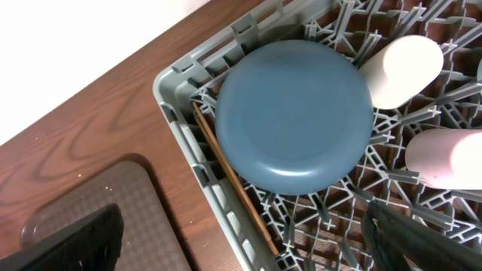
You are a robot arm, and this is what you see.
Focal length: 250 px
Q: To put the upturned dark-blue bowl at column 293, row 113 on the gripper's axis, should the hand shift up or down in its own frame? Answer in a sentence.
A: It's down.
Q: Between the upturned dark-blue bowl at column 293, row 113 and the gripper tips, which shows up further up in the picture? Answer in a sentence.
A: In the picture, the upturned dark-blue bowl at column 293, row 113 appears further up.
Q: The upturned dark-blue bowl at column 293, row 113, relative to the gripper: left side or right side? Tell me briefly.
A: Going by the photo, right.
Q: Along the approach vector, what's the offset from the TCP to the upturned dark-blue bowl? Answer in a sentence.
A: That'd be 18.6 cm.
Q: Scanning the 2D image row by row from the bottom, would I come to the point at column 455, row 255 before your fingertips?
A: Yes.
